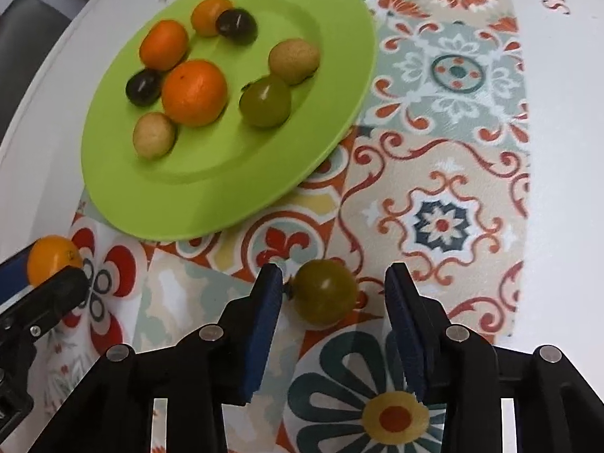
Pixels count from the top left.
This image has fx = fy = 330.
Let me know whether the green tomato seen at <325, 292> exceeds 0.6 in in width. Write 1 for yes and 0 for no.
1
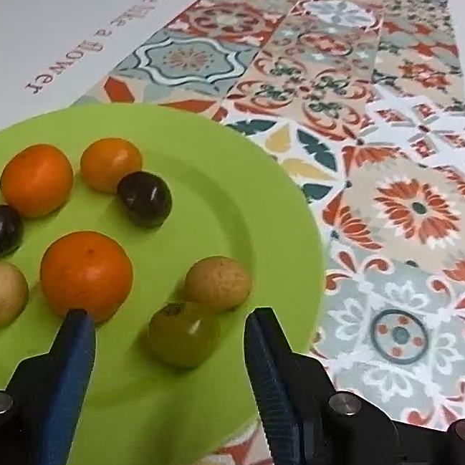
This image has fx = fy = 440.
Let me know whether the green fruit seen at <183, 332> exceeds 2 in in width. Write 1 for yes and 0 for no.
0
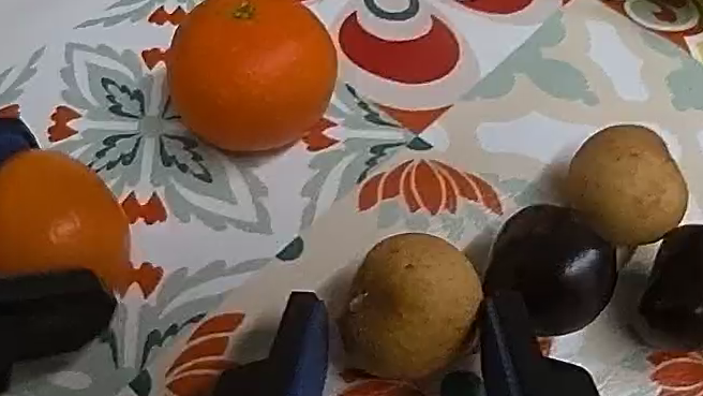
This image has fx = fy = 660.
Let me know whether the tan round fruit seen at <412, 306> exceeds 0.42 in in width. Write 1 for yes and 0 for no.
1
